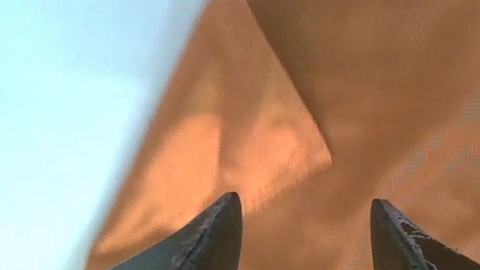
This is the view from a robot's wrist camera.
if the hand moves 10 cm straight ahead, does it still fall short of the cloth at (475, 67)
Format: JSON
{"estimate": false}
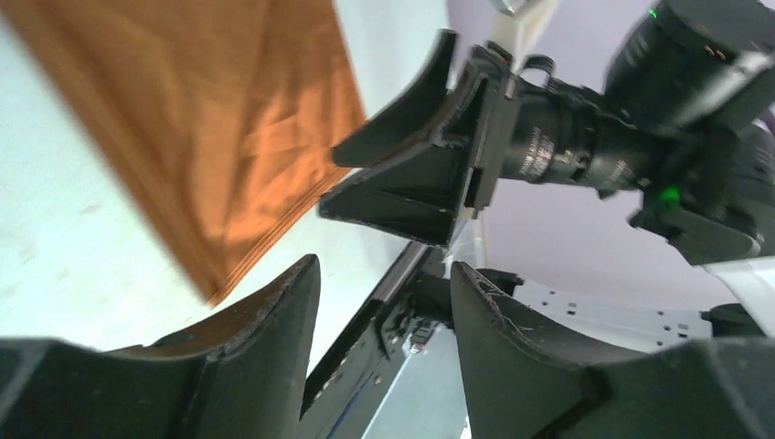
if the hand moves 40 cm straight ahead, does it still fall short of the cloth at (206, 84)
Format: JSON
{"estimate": false}
